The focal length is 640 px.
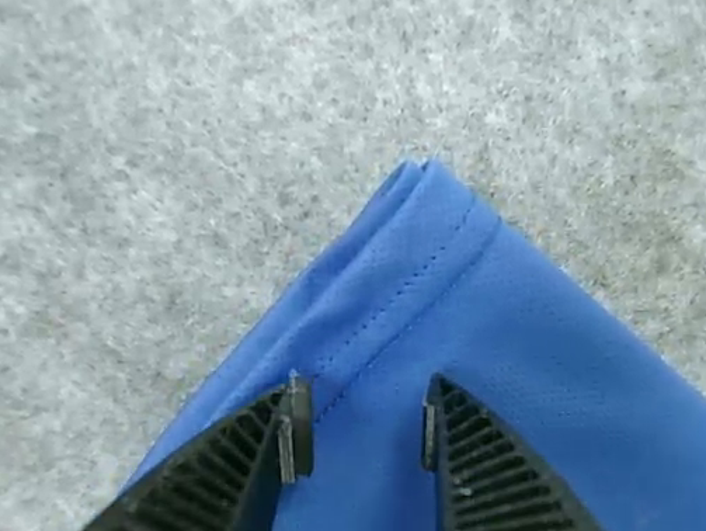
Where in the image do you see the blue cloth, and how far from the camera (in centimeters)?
(571, 419), 13.4 centimeters

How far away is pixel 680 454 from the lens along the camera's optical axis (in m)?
0.136

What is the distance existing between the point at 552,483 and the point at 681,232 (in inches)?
3.49

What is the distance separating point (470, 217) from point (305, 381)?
0.046 metres

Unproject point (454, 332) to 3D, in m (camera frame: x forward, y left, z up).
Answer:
(0.132, -0.021, -0.014)

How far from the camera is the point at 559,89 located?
15.0 centimetres

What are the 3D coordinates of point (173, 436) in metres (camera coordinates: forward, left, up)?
(0.128, 0.037, -0.035)

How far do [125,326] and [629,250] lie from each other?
0.375 feet

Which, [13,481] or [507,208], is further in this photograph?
[507,208]

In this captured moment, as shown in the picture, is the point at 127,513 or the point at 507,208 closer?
the point at 127,513

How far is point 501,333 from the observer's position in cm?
13.2

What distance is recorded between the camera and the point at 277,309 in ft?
0.434

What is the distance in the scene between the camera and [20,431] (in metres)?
0.125

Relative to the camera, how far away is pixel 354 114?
0.141 meters

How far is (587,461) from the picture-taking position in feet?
0.442

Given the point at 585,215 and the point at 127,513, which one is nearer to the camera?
the point at 127,513

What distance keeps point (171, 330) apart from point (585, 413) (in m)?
0.088

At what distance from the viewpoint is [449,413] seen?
4.48 inches
